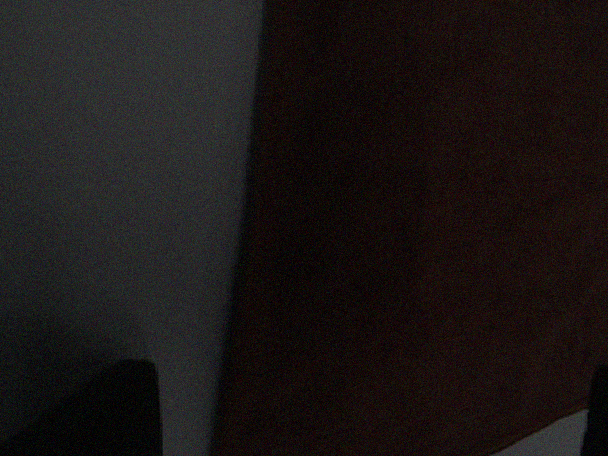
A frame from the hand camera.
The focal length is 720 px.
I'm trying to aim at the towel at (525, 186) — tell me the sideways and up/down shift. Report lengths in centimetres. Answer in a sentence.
Getting the TCP in line with the towel at (525, 186) takes 4.2cm to the right and 1.3cm up.
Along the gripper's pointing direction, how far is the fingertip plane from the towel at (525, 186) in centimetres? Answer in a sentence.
Ignoring sideways offset, the towel at (525, 186) is ahead of the fingertips along the tool axis by 8.5cm.
